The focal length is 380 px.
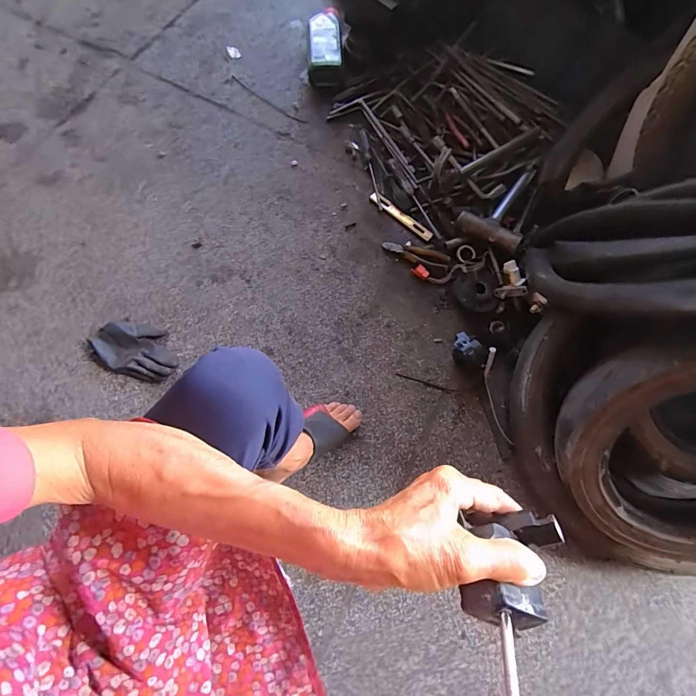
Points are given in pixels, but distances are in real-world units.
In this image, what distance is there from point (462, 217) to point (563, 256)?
243mm

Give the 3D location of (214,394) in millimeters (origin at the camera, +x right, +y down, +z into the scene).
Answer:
(-108, 38, 311)

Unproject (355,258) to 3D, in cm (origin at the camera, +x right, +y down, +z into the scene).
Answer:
(1.7, -20.3, 87.1)

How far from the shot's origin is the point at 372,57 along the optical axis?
977 millimetres

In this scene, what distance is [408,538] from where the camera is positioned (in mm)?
223

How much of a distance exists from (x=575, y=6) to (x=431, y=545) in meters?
1.134

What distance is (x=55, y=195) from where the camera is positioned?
33.96 inches

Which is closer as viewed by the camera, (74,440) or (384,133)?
(74,440)

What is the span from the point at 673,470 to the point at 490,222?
22.05 inches

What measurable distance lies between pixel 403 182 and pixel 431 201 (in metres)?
0.081

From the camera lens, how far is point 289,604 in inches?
15.01

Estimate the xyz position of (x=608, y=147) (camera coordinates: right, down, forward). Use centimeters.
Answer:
(56.6, -43.6, 83.2)

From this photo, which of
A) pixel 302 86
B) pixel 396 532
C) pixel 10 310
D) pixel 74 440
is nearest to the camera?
pixel 396 532

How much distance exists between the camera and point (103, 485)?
0.865ft

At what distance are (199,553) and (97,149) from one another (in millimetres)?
956

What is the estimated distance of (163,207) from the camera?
880 mm

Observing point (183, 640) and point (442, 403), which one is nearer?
point (183, 640)

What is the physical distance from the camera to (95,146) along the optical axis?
89.0cm

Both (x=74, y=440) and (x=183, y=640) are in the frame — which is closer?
(x=74, y=440)

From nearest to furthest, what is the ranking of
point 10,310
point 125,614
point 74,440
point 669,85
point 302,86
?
point 74,440
point 125,614
point 669,85
point 10,310
point 302,86

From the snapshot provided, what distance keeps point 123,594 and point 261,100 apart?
1.101 m

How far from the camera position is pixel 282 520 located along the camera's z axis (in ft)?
0.796

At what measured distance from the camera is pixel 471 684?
25.27 inches
